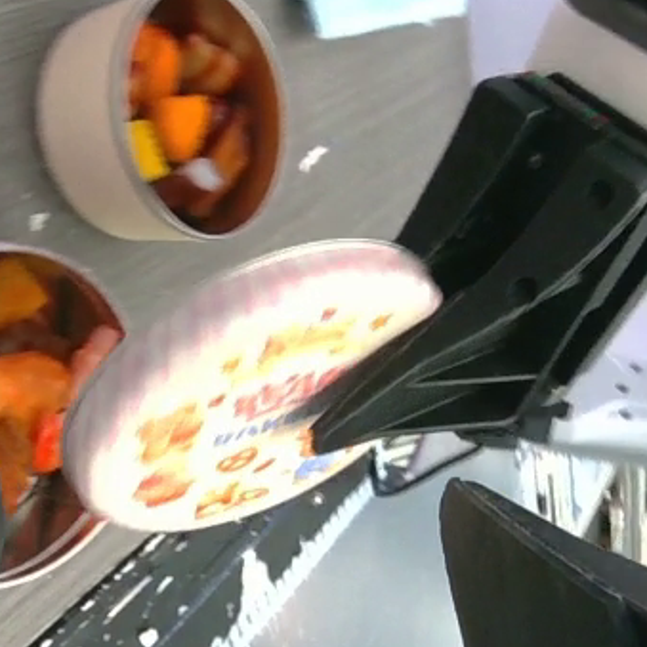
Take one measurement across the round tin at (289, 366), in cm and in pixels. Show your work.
Real size ≈ 12.0 cm
Endpoints: (81, 497), (428, 280)
Size in the image = √((428 − 81)² + (497 − 280)²) = 409 px
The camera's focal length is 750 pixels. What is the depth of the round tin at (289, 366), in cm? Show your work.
Distance from the camera = focal length × real size ÷ size in the image = 750 × 12.0 ÷ 409 = 22.0 cm
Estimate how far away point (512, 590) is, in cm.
11.0
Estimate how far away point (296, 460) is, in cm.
27.0
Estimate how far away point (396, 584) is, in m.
0.70
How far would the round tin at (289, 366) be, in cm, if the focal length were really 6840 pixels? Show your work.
Distance from the camera = focal length × real size ÷ size in the image = 6840 × 12.0 ÷ 409 = 200.7 cm
